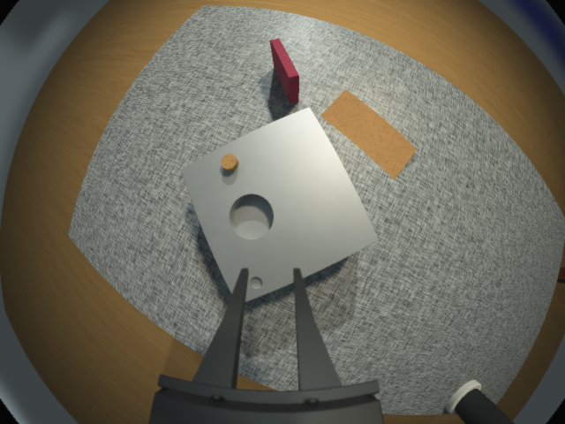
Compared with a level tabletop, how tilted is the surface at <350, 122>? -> ~9°.
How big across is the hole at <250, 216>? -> ~4.2 centimeters.
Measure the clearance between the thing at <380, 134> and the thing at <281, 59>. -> ~3.7 centimeters.
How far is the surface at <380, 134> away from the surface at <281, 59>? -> ~16.1 centimeters.
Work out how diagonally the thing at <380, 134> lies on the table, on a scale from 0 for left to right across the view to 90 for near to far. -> ~42°.
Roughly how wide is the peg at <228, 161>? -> ~1.5 centimeters.
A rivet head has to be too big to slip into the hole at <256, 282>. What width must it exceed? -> ~1.2 centimeters.
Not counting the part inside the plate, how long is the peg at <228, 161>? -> ~0.9 centimeters.
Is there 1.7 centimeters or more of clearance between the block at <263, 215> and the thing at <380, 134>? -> Yes.
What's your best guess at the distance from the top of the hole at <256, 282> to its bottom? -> ~0.5 centimeters.
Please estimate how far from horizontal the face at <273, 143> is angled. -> ~0°.
